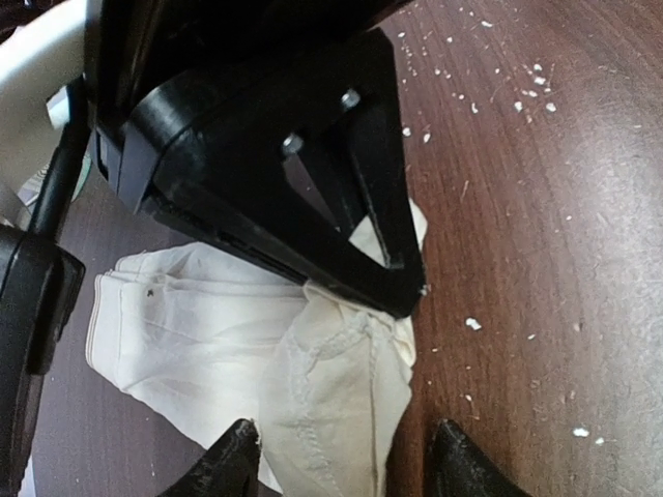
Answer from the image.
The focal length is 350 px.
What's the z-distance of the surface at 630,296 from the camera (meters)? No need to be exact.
0.08 meters
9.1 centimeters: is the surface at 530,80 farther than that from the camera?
yes
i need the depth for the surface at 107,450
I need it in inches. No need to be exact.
7 inches
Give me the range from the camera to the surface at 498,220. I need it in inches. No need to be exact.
4 inches
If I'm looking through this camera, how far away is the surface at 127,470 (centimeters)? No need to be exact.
17 centimeters
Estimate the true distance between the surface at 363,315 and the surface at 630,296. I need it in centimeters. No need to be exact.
8 centimeters
